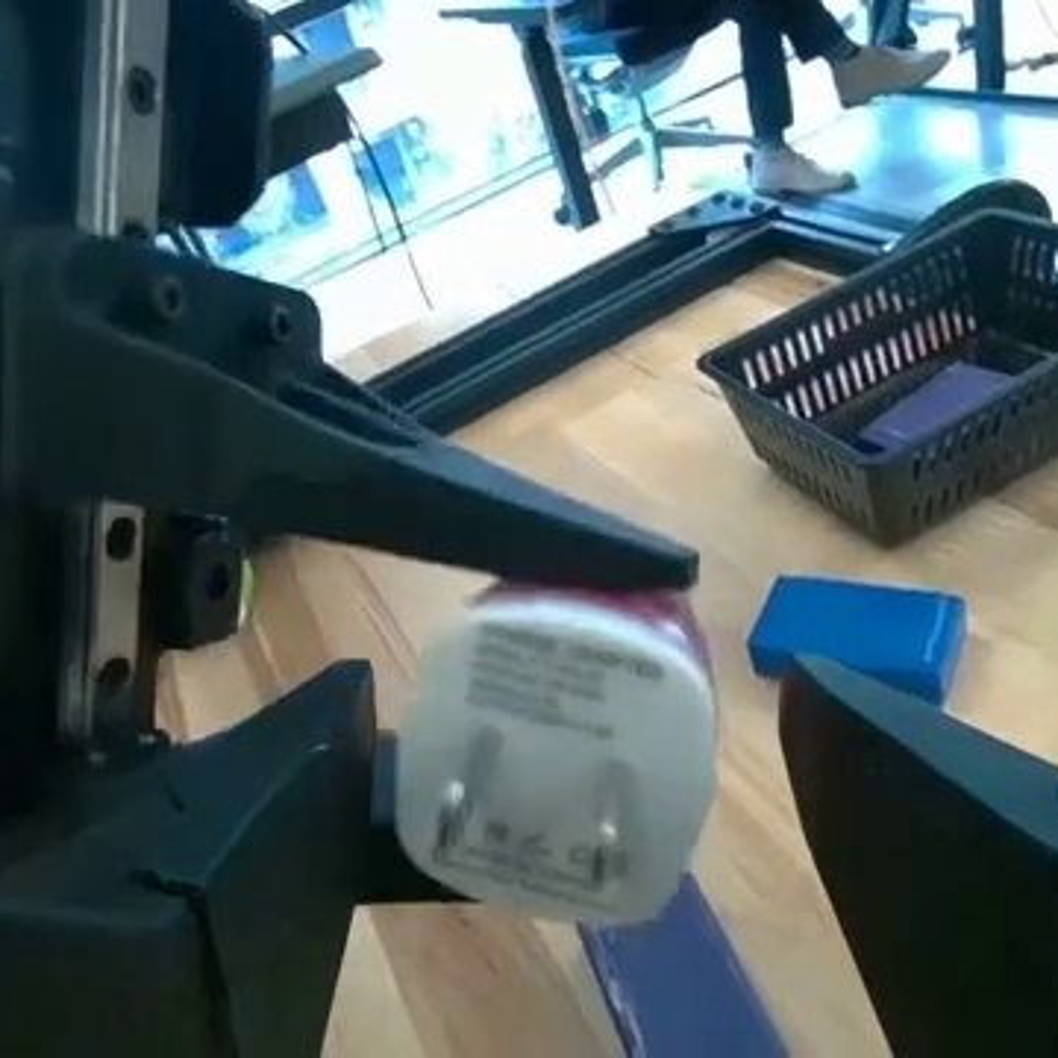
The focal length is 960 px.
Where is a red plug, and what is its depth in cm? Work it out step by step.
Pixel: (551, 736)
Edge pixels: (546, 914), (565, 588)
Size in the image = √((565 - 546)² + (914 - 588)²) = 327 px
Physical size ≈ 3.2 cm
Distance = focal length · physical size / size in the image = 960 · 3.2 / 327 = 9.4 cm
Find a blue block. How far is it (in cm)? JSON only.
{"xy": [853, 630], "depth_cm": 30.7}
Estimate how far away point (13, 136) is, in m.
0.108
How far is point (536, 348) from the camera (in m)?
0.549
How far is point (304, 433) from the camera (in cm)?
10.6
